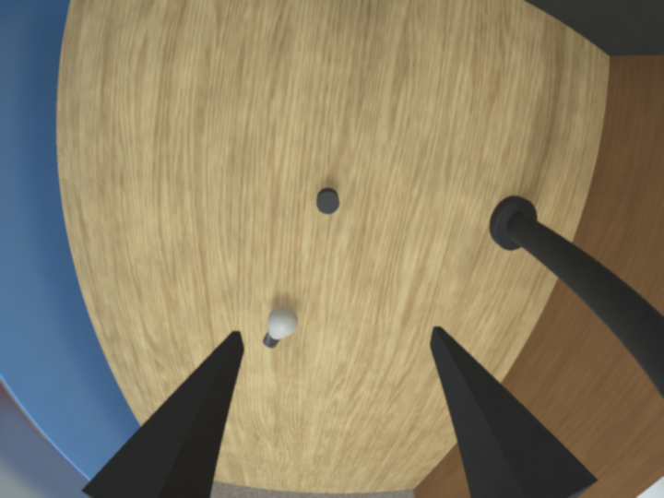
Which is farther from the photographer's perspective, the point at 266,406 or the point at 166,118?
the point at 266,406

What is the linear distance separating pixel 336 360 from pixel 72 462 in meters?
0.73

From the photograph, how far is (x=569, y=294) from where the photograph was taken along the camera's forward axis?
0.44m

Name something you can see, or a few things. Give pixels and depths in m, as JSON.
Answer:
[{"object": "bulb", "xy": [279, 325], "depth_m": 0.432}, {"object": "cylinder", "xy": [327, 200], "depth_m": 0.378}]

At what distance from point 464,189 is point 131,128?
19.82 inches

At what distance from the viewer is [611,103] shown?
0.32 m

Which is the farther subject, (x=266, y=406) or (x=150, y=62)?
(x=266, y=406)

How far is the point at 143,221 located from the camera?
15.92 inches

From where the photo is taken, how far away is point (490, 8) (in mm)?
285

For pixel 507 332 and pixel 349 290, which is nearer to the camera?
pixel 349 290

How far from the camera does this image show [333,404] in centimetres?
58.9

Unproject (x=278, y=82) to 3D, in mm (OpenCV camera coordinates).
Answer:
(-69, -214, 335)

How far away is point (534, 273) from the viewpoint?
468 millimetres

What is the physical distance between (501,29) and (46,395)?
107.0cm

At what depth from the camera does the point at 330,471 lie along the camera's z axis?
754 mm

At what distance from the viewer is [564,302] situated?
1.465 feet

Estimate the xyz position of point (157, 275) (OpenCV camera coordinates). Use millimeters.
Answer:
(-298, 45, 445)

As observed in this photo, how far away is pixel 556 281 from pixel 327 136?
1.706 feet
